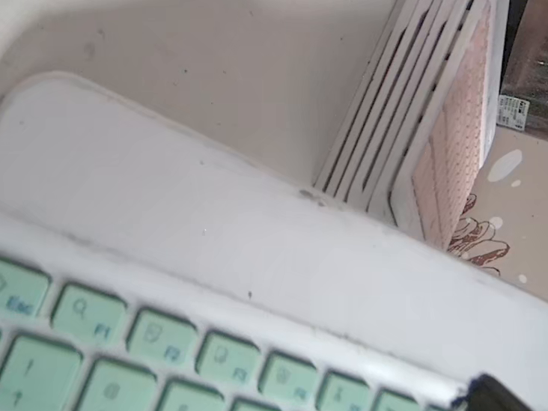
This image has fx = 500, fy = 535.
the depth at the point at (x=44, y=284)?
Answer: That's 3.8 inches.
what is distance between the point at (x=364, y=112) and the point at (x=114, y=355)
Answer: The distance is about 7.5 inches.
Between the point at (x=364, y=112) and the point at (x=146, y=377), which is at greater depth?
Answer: The point at (x=364, y=112) lies farther out.
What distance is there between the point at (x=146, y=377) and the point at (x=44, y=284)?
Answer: I get 1.2 inches.
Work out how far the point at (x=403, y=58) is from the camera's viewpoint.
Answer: I'd estimate 10.3 inches.
